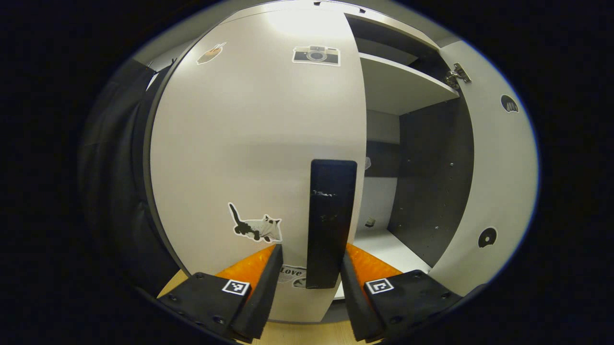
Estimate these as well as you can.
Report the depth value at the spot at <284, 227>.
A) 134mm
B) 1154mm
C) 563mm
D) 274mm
A) 134mm
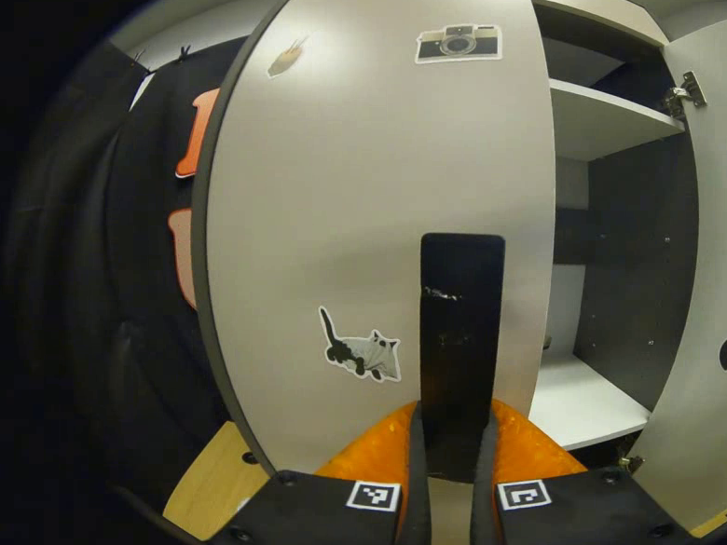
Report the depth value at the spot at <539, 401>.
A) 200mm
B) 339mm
B) 339mm
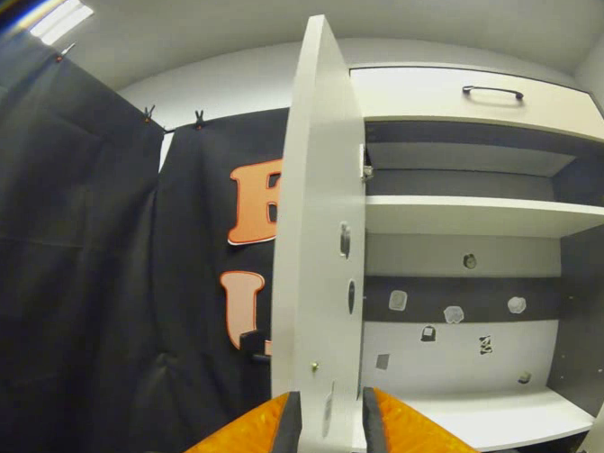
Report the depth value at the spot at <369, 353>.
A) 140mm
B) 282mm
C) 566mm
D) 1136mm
C) 566mm
